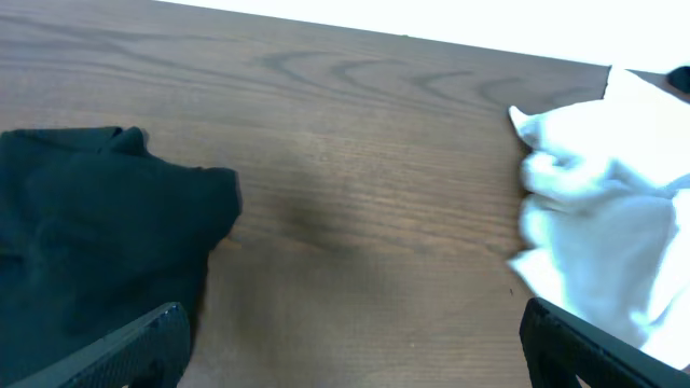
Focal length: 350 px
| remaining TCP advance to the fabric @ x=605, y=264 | 7.1 in |
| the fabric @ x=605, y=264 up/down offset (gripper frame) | down by 4.7 in |
